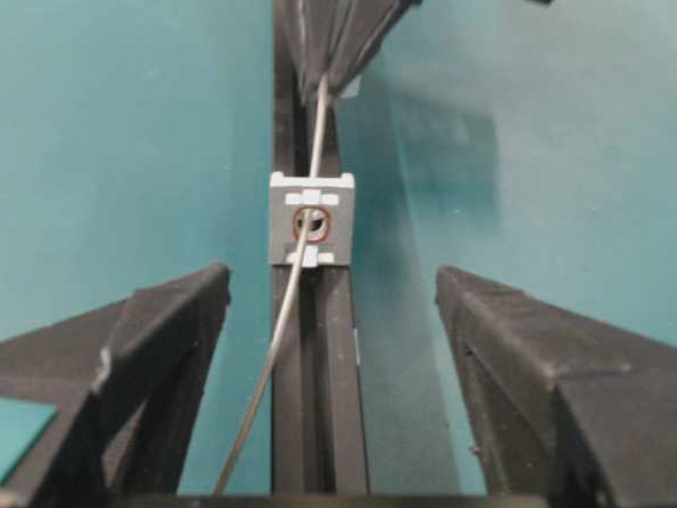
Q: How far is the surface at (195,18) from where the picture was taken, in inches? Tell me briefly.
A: 12.8 inches.
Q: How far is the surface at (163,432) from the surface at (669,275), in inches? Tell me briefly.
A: Roughly 7.1 inches.
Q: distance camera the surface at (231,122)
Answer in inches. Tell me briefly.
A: 10.9 inches from the camera.
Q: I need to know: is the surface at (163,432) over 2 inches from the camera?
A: Yes.
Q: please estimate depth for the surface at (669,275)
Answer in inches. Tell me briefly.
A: Its depth is about 9.4 inches.
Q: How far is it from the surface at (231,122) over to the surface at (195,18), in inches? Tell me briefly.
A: Straight line: 3.0 inches.
